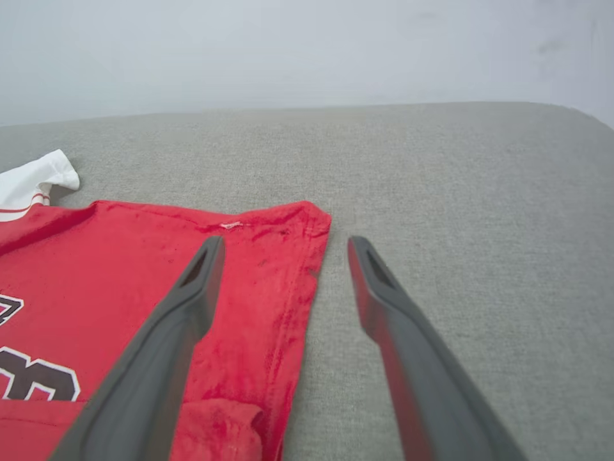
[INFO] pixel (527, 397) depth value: 0.18m
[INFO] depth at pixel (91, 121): 0.46m
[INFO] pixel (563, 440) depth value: 0.16m
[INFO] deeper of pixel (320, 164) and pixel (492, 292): Pixel (320, 164)
